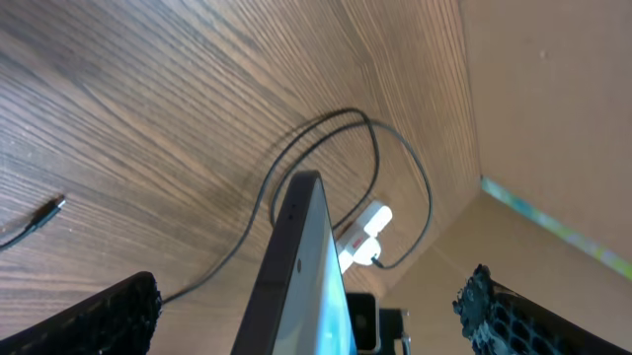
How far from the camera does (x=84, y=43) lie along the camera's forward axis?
222 mm

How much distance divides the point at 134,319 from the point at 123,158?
23.6cm

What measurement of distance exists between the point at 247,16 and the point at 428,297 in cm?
79.5

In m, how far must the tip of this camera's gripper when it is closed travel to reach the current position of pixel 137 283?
0.048

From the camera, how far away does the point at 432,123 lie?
55.3 cm

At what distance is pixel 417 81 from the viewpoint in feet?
1.529

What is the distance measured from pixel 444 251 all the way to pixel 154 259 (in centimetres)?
73.9

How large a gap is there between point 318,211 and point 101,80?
23.0 centimetres

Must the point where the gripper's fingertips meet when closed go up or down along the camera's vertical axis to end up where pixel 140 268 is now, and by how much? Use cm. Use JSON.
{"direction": "down", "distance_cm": 6.6}

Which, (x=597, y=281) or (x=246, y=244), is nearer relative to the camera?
(x=246, y=244)

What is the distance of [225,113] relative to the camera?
313 millimetres

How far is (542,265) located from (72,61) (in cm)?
92.9

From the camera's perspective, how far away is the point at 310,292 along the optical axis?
0.089 metres

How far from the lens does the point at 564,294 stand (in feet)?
2.337

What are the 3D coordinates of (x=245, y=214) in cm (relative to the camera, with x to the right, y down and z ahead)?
(-9.0, 4.6, 40.2)

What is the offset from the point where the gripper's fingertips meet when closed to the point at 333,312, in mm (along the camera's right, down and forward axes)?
(7, 16, 24)

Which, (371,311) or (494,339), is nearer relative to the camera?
(494,339)

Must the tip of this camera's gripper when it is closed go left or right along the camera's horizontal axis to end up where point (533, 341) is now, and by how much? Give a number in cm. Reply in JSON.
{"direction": "right", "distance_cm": 4.8}

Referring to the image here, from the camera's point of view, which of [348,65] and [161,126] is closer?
[161,126]

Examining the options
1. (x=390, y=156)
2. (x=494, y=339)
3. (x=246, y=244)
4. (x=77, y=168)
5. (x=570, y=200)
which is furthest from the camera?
(x=570, y=200)

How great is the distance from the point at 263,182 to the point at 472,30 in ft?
1.202

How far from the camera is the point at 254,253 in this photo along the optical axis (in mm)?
455

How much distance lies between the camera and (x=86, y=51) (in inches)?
8.85

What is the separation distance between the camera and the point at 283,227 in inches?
3.32

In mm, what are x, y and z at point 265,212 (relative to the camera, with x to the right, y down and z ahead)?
(-68, 45, 422)

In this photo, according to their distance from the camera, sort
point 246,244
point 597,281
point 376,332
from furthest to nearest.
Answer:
point 597,281, point 246,244, point 376,332

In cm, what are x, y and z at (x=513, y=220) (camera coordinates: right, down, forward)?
(50.4, 10.9, 82.1)
